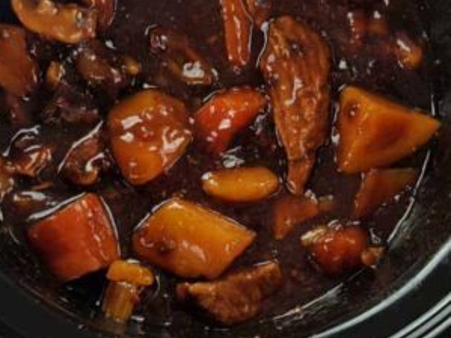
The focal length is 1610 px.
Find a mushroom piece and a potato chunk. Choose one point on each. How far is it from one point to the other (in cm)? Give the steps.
Mushroom piece: pixel (53, 17), depth ≈ 64.3 cm
Potato chunk: pixel (190, 240), depth ≈ 63.3 cm
Difference in the image plane ≈ 10.5 cm
Depth difference = 64.3 − 63.3 = 1.0 cm
Straight-line distance = √(difference in the image plane² + depth difference²) = √(10.5² + 1.0²) = 10.5 cm
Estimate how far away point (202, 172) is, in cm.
64.0
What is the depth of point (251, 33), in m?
0.653
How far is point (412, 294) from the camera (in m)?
0.599
